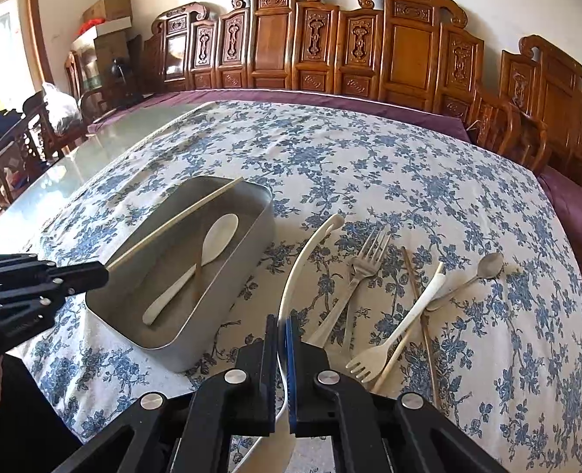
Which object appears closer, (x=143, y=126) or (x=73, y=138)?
(x=143, y=126)

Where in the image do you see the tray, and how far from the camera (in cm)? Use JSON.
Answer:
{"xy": [230, 294], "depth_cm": 23.7}

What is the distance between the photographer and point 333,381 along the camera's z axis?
7.4 centimetres

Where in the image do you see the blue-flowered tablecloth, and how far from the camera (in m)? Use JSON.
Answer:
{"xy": [457, 174], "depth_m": 0.426}

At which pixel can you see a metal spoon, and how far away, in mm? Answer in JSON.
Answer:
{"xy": [486, 268], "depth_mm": 262}

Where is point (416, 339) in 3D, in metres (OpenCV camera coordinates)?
(0.118, 0.093, 0.217)

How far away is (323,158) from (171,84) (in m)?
1.640

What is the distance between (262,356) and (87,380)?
0.770ft

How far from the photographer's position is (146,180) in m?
0.430

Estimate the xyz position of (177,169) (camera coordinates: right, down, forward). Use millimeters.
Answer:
(-206, -126, 449)

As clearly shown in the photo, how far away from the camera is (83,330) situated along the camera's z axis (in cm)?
21.9

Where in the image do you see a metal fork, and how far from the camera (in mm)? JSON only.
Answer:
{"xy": [364, 261], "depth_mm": 279}

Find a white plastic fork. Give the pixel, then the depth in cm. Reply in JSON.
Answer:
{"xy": [410, 317], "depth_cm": 22.2}

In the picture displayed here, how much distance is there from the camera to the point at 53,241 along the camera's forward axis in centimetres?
32.9

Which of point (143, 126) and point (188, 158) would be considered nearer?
point (188, 158)

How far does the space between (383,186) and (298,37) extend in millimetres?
1192

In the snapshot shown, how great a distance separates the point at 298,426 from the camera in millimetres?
62

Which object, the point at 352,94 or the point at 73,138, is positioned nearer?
the point at 352,94

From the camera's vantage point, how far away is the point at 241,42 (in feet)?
3.957

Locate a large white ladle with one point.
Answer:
(299,261)

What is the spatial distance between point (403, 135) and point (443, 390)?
0.523 meters

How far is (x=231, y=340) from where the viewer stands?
0.222m

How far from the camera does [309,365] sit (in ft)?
0.278
